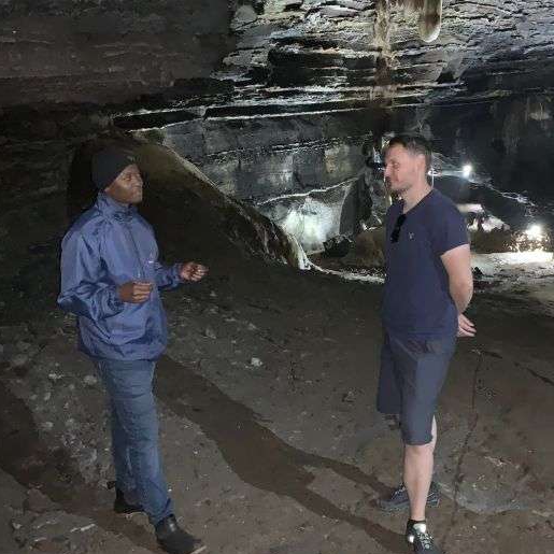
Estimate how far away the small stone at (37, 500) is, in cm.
331.2
